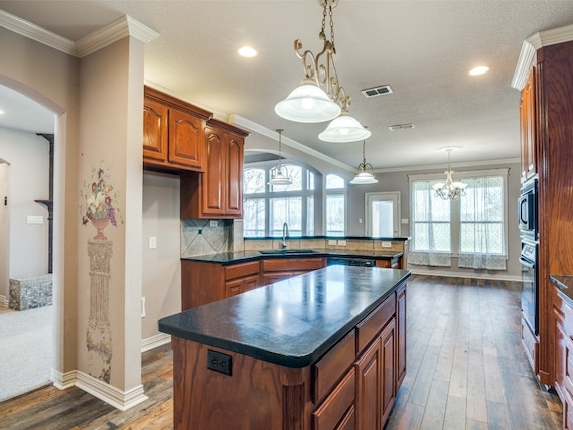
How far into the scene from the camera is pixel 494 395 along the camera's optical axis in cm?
231

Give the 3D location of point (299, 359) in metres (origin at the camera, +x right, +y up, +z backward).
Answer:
(0.04, -0.43, -0.95)

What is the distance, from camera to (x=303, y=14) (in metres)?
2.09

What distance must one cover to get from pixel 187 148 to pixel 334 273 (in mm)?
1834

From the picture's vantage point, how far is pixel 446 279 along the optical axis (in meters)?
6.97

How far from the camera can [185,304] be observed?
360cm

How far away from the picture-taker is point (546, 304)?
2250 mm

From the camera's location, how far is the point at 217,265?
10.9ft

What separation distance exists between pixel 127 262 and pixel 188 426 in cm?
133

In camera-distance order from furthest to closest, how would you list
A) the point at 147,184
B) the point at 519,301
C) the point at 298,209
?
the point at 298,209, the point at 519,301, the point at 147,184

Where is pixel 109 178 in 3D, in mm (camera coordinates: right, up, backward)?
(-1275, 261, -2350)

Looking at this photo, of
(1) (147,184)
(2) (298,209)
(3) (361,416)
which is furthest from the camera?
(2) (298,209)

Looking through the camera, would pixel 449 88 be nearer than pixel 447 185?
Yes

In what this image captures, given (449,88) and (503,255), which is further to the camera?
(503,255)

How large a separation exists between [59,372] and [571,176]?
4.01 m

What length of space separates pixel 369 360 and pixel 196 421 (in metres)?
0.81

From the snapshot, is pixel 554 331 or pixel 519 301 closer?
pixel 554 331

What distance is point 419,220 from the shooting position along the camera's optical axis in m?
7.69

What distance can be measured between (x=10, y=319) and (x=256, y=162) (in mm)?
6260

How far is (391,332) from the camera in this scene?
1.95 meters

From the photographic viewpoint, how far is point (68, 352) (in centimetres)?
252

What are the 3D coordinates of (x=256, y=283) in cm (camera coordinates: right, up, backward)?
(-36, -82, -383)

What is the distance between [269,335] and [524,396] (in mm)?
2322
